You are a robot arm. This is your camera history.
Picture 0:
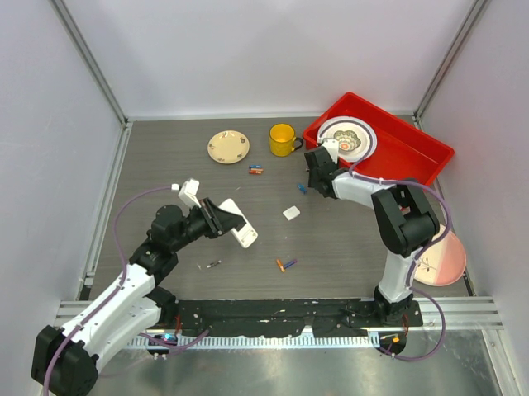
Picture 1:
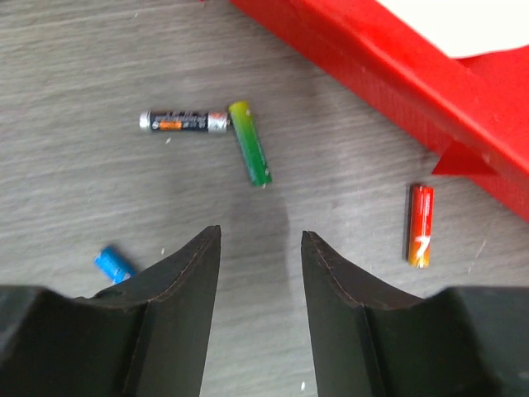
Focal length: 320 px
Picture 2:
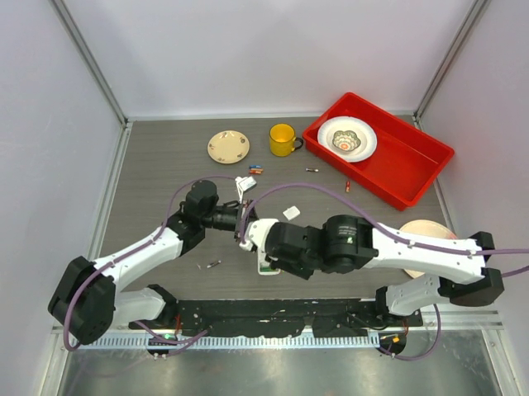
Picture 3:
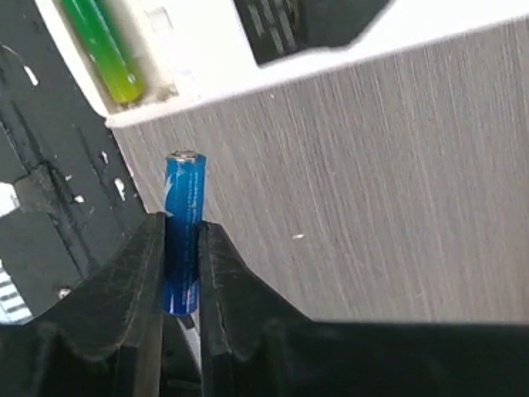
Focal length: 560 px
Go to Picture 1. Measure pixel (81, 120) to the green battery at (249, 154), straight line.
The segment joining pixel (81, 120) and the green battery at (249, 154) has a length of 8.7 cm.
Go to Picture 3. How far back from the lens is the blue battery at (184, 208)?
The z-distance from the camera to the blue battery at (184, 208) is 14.1 cm.
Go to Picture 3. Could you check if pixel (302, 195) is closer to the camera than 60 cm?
Yes
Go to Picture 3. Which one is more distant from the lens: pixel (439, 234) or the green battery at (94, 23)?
Between pixel (439, 234) and the green battery at (94, 23), the greater distance from the camera belongs to pixel (439, 234).
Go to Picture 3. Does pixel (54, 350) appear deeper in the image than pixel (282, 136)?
No
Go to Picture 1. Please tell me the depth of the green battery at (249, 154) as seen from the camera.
Looking through the camera, the green battery at (249, 154) is about 16.3 cm away.
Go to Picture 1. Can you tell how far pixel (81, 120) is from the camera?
Measured from the camera, pixel (81, 120) is 16.2 cm away.
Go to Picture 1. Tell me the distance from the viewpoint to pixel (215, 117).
The depth of pixel (215, 117) is 16.0 cm.
